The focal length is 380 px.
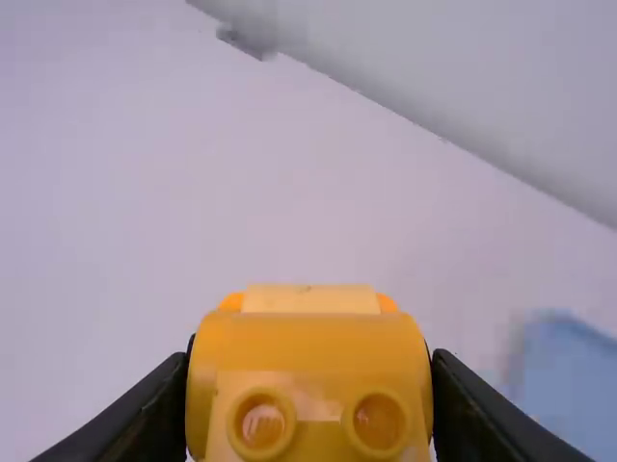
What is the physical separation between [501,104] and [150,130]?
328 mm

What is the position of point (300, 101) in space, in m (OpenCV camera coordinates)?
(-0.009, -0.135, 0.379)

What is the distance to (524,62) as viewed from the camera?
1.096ft

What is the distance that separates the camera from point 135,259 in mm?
250

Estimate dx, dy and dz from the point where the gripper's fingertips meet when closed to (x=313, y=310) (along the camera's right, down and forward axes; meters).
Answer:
(0.000, -0.016, 0.001)

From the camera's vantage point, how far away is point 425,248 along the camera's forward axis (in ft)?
0.996

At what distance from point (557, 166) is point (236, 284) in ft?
1.115

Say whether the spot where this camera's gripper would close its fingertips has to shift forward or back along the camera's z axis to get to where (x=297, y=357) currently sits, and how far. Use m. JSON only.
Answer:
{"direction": "back", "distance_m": 0.017}

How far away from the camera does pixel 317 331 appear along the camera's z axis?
0.082m

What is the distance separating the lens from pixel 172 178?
0.294 m

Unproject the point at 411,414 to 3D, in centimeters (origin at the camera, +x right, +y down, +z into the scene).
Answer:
(1.9, 3.4, 7.2)

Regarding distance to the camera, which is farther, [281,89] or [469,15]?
[281,89]

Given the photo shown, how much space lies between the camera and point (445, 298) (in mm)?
280

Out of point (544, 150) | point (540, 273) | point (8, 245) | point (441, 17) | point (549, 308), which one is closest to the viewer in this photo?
point (8, 245)

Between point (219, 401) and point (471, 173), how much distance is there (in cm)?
35.5

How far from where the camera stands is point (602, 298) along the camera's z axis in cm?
31.0

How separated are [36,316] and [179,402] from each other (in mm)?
186

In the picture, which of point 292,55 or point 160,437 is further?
point 292,55

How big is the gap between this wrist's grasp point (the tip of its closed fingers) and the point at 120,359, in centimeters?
16.5

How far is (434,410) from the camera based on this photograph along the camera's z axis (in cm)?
9.2

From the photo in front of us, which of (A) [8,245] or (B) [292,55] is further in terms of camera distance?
(B) [292,55]

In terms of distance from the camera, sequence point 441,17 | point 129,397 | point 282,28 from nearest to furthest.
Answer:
1. point 129,397
2. point 441,17
3. point 282,28

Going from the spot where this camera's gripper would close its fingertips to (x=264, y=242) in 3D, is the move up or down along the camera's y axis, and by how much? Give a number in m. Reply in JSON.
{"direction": "up", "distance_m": 0.030}

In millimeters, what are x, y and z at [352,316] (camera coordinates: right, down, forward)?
(10, 19, 88)

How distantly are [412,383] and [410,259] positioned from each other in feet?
0.740

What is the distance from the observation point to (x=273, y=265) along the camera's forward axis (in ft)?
0.879

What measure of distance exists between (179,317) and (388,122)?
0.916 ft
